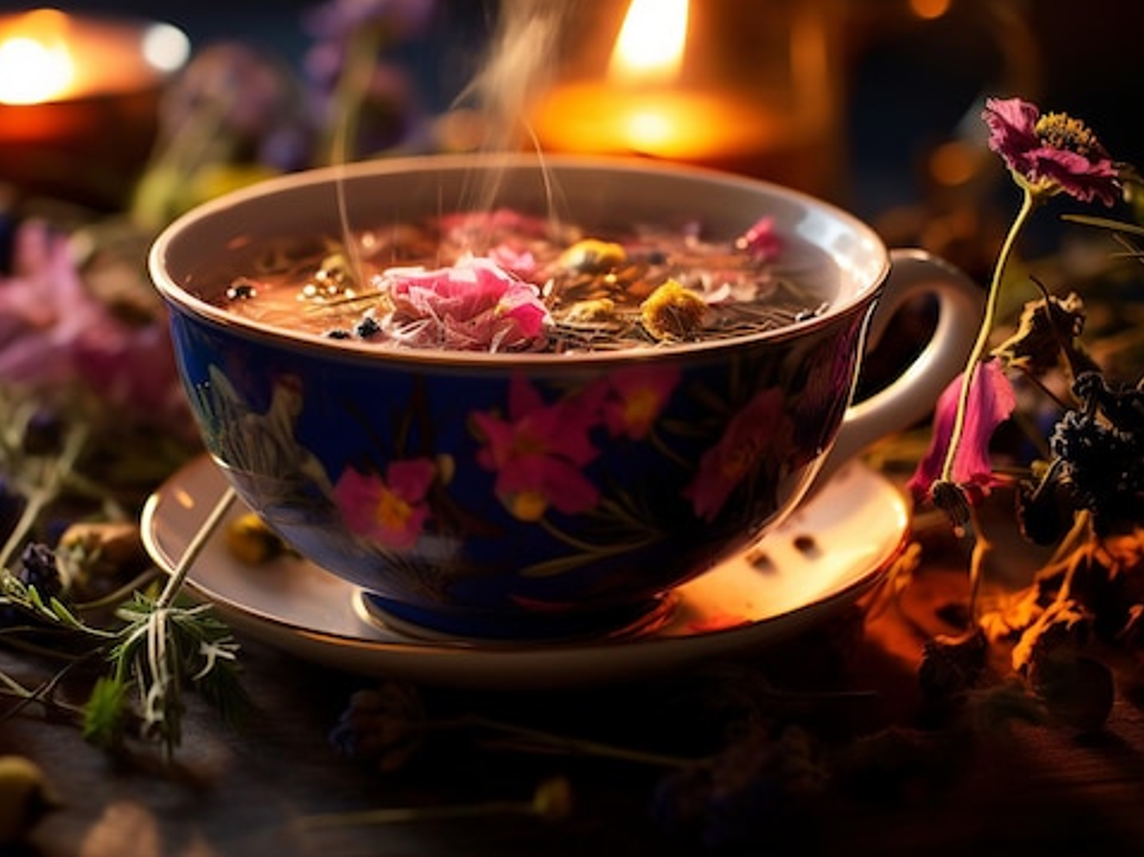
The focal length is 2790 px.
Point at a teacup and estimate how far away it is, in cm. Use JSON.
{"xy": [536, 418], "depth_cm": 37.4}
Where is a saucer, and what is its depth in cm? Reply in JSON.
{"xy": [686, 629], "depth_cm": 41.3}
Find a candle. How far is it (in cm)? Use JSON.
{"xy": [13, 103], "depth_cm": 60.1}
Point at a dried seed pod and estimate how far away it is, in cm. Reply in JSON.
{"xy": [3, 798], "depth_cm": 36.2}
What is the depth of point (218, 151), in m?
0.636
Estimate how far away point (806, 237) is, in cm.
43.5
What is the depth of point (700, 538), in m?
0.391
